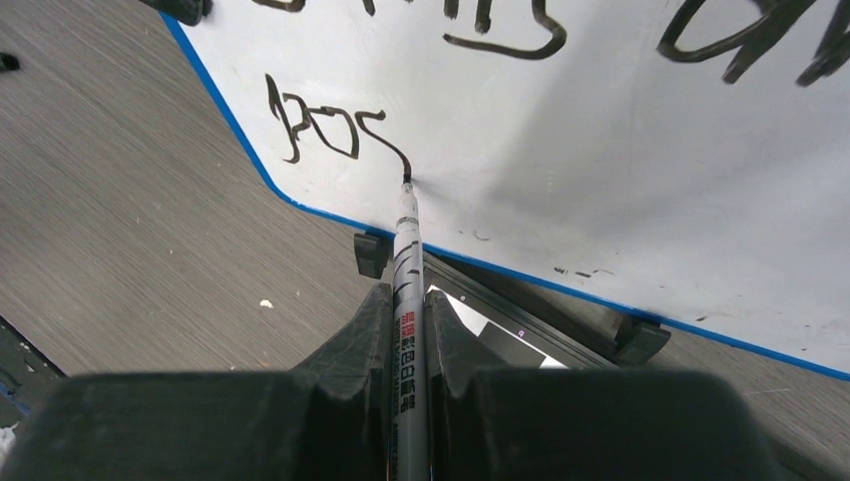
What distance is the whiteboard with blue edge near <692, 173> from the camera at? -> 12.4 centimetres
